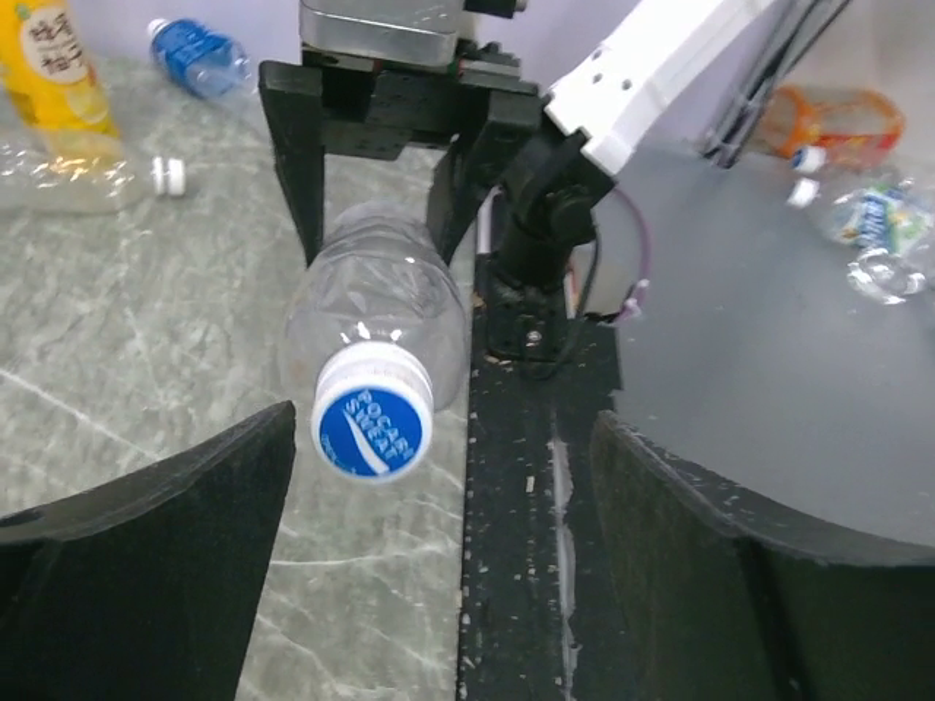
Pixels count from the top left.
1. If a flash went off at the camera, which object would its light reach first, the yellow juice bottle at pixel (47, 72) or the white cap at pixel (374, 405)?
The white cap
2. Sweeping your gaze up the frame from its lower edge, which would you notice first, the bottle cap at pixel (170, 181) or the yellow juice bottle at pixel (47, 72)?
The bottle cap
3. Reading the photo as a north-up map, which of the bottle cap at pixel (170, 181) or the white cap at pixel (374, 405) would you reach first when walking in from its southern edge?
The white cap
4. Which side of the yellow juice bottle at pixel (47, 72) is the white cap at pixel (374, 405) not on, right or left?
Left
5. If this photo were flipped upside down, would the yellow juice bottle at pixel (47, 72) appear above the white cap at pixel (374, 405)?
No
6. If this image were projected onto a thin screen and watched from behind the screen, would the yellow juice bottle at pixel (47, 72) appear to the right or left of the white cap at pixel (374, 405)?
Right
